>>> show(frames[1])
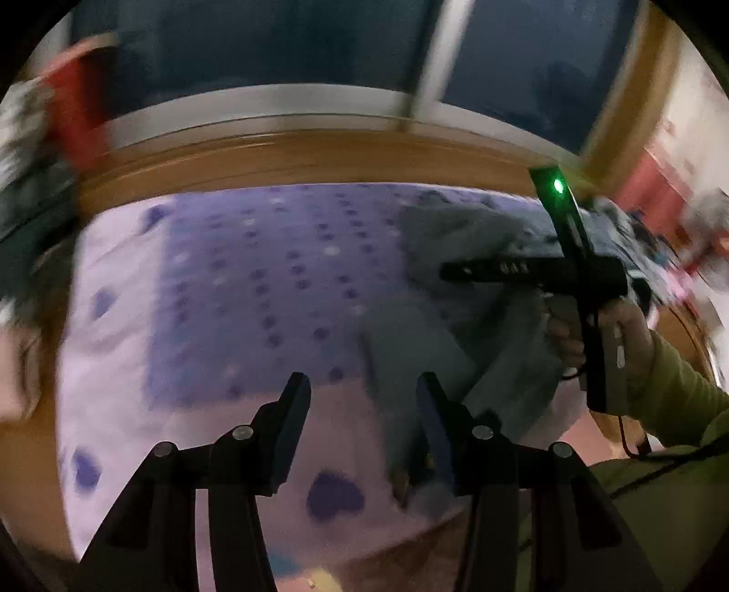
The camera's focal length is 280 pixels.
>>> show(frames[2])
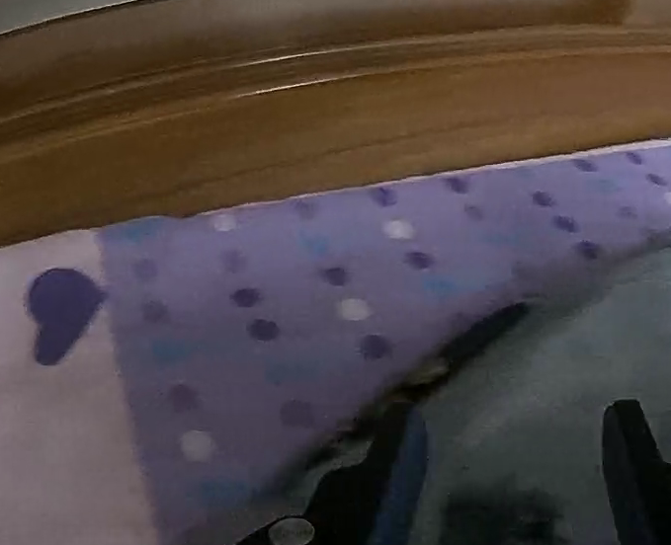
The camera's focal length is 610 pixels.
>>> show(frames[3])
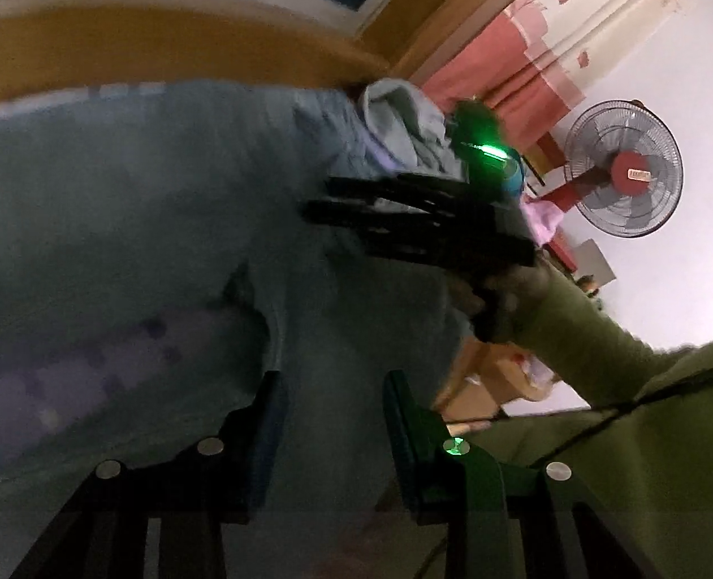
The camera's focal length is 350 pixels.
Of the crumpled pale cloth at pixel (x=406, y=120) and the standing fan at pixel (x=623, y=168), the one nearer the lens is the crumpled pale cloth.
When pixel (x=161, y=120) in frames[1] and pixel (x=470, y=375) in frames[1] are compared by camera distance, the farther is pixel (x=161, y=120) in frames[1].
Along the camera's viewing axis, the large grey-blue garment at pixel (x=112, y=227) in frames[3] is 18 cm out.
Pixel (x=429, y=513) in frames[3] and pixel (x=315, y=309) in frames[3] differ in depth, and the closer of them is pixel (x=429, y=513) in frames[3].
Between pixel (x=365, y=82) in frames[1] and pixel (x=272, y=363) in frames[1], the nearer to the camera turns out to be pixel (x=272, y=363) in frames[1].
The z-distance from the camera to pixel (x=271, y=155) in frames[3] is 31 cm.
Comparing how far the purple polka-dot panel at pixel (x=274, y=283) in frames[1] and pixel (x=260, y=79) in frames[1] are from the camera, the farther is pixel (x=260, y=79) in frames[1].
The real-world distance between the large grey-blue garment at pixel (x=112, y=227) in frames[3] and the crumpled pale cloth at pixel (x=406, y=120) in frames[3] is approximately 46 cm.
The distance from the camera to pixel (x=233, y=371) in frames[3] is 19 cm.
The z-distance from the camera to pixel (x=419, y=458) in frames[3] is 8 cm.
